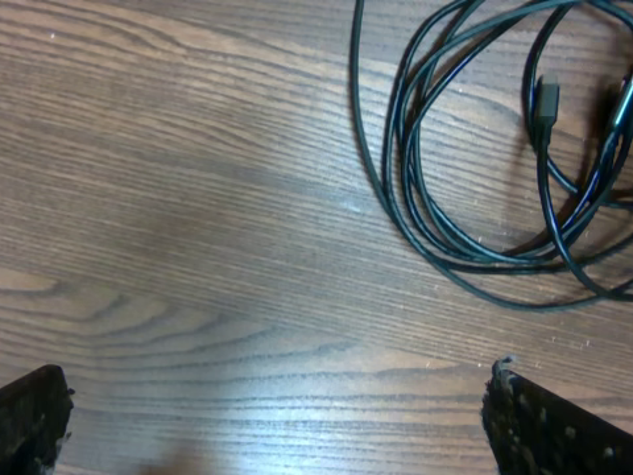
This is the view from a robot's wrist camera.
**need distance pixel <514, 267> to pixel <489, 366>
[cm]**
About 6.5 centimeters.

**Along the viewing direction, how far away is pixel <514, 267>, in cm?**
About 27.2 centimeters.

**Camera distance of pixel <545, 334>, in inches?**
Roughly 11.0 inches.

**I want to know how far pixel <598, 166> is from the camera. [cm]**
25.9 centimeters or so.

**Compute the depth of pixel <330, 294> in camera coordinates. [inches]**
I'd estimate 10.4 inches.

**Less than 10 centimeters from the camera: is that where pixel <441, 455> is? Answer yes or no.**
No

